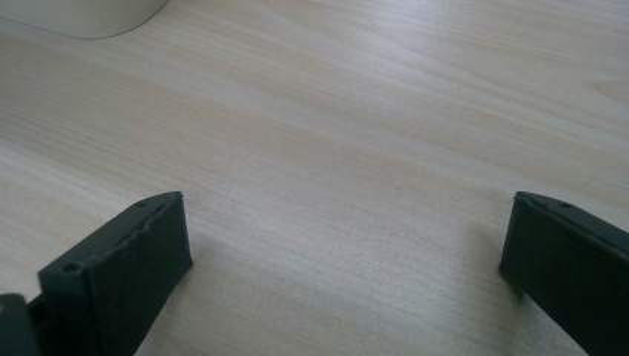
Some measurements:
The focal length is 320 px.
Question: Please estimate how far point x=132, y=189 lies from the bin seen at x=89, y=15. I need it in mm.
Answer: 97 millimeters

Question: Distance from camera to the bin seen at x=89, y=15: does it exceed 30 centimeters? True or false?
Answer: False

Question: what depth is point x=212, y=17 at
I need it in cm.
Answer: 17.9 centimeters

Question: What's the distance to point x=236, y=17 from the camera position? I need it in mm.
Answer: 179 millimeters

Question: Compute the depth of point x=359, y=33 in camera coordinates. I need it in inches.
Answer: 6.8 inches

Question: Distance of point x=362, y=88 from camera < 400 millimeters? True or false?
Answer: True

